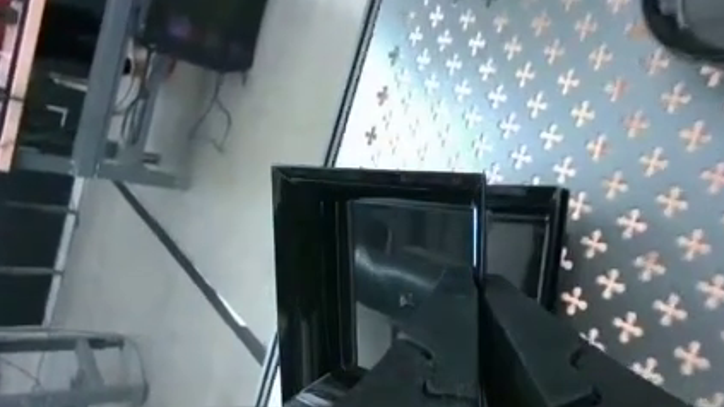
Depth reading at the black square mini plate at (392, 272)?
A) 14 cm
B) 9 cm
A)
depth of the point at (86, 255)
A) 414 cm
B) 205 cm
A)
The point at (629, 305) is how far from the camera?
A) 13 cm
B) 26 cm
A)
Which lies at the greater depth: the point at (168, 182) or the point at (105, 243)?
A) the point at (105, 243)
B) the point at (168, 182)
A)
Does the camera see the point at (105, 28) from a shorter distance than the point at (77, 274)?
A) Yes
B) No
A)
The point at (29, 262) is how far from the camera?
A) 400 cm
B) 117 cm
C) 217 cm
A)
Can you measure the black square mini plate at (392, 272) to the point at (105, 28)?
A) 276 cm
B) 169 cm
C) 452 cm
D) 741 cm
A)
